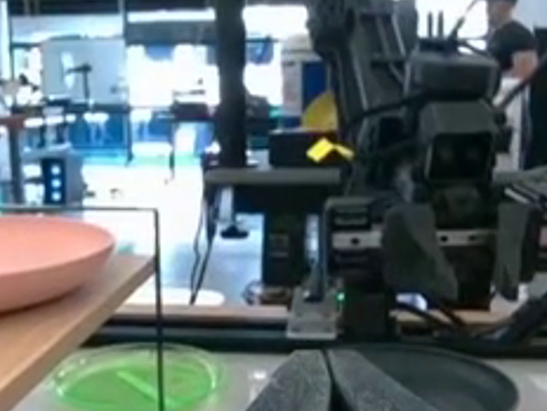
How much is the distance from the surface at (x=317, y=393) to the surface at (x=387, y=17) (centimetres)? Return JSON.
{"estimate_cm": 73}
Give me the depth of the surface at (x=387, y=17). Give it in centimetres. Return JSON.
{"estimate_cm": 78}
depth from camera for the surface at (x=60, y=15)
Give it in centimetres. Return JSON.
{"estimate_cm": 495}
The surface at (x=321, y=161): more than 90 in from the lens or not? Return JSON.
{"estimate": false}
